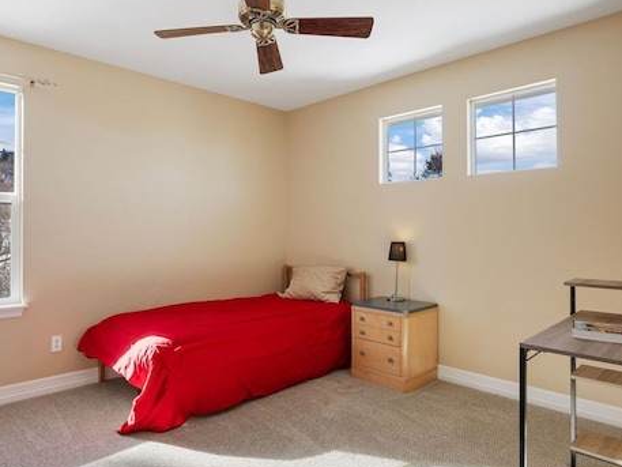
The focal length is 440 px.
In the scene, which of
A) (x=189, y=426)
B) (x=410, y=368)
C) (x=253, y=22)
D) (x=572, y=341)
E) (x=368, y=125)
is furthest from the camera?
(x=368, y=125)

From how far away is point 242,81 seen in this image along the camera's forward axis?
3.95 meters

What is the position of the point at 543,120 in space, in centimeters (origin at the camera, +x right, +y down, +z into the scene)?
(166, -81, 331)

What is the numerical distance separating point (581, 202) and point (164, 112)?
3340 millimetres

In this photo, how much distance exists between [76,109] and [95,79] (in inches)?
12.3

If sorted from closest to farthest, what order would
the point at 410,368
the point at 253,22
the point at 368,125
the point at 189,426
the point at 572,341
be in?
the point at 572,341 < the point at 253,22 < the point at 189,426 < the point at 410,368 < the point at 368,125

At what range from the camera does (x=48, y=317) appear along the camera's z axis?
3131mm

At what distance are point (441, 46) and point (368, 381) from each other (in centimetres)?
263

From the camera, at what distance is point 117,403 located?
2.97m

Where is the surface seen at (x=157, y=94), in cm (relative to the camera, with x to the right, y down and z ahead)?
(-138, -125, 382)

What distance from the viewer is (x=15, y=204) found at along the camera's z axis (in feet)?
9.93

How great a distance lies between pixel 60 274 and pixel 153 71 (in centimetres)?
186

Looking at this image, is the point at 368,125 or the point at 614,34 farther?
the point at 368,125

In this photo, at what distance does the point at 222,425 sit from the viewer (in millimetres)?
2701

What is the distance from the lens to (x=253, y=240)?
4.69m

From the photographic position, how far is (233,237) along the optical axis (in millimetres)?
4480

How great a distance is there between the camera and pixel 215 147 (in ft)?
14.2

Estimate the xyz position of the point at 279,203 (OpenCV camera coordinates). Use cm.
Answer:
(-37, -34, 498)

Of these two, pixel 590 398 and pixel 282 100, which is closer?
pixel 590 398

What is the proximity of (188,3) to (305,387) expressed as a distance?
2789mm

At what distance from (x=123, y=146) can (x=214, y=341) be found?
188 centimetres

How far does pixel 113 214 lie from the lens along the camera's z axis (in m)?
3.52
